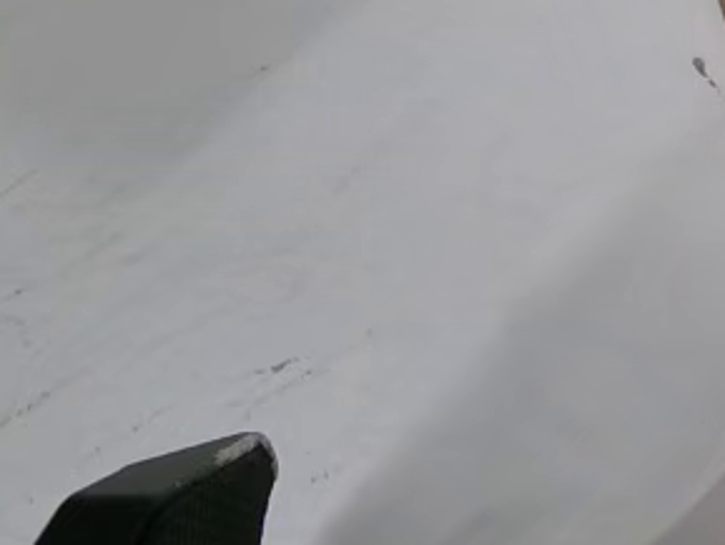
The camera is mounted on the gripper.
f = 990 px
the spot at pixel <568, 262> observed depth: 0.143 meters
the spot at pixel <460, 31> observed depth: 0.156 meters
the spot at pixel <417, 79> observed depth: 0.155 meters
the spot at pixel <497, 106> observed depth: 0.152 meters
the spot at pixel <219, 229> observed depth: 0.151 meters
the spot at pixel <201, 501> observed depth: 0.086 meters
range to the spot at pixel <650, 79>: 0.151 meters
